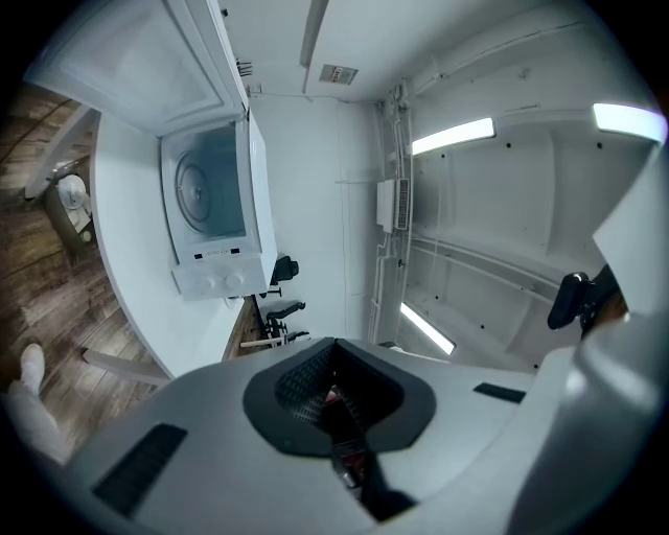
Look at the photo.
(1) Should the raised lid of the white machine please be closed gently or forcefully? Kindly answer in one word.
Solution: Gently
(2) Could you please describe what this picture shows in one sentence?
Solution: A sideways wide-angle view from a gripper shows a white room with an open, white top-loading machine on a white table, bright ceiling lights and a wood-look floor.
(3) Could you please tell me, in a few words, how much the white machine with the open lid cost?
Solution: Sorry, the photo can't show that.
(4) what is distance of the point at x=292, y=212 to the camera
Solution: around 2.85 m
